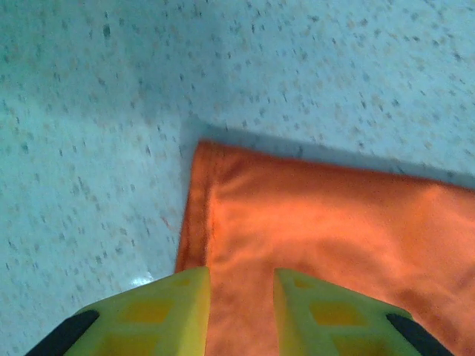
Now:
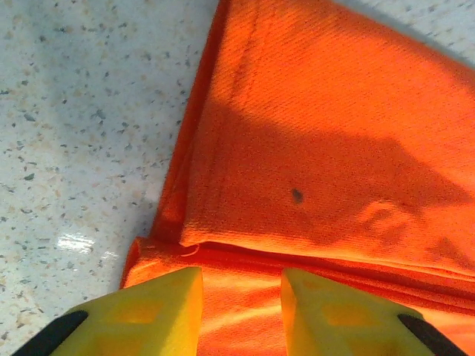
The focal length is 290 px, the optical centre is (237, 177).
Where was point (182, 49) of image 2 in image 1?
hidden
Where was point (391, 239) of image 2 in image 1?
out of view
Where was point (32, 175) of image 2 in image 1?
out of view
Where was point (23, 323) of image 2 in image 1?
out of view
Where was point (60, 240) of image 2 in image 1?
out of view
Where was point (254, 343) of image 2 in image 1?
out of view
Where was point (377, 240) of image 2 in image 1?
out of view
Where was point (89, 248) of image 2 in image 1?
out of view
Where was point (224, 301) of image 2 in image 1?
out of view
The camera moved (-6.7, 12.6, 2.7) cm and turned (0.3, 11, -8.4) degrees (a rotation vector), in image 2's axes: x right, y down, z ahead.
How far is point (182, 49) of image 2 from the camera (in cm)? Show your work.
In image 1: hidden, so can't triangulate
Depth by eye ≈ 12.6 cm
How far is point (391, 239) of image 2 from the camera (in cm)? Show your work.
In image 1: out of view, so can't triangulate
Depth by eye ≈ 15.3 cm
